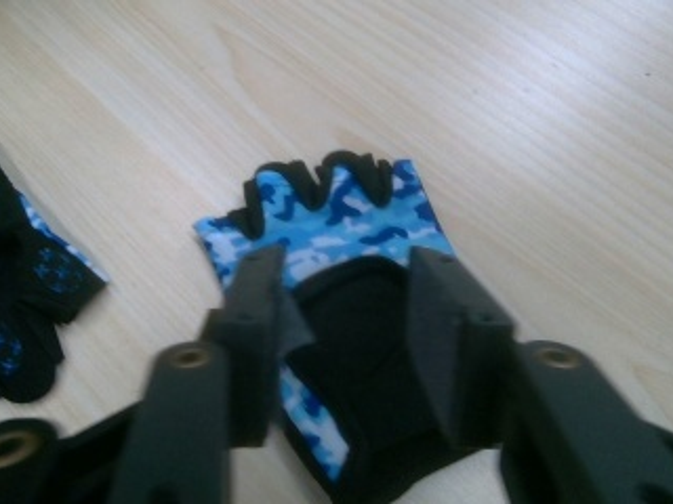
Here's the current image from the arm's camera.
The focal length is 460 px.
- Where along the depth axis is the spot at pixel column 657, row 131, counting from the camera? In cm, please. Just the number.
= 22.6
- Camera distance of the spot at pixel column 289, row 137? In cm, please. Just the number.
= 20.0
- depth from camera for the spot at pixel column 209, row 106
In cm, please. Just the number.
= 20.2
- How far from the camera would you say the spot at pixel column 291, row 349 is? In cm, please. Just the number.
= 13.8
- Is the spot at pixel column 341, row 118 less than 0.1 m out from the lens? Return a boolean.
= False
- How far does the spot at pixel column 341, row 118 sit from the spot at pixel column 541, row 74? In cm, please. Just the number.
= 10.6
